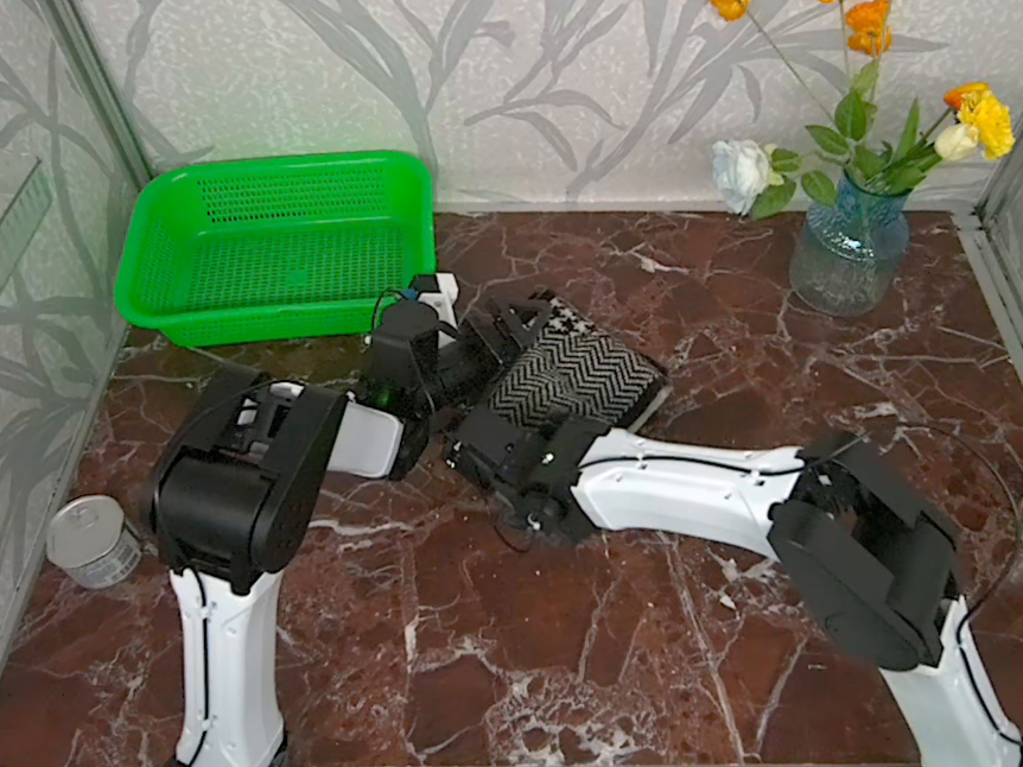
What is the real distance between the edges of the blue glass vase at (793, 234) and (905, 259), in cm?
13.1
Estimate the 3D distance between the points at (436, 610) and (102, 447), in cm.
43.7
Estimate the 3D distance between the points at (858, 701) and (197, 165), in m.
1.027
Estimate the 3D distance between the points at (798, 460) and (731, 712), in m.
0.388
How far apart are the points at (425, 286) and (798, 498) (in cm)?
51.4
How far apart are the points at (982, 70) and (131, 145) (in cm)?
110.4
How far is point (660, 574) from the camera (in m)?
0.904
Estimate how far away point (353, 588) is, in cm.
89.3
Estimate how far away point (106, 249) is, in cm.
114.8
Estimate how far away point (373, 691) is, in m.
0.829
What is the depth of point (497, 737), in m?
0.805
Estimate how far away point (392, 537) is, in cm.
92.9
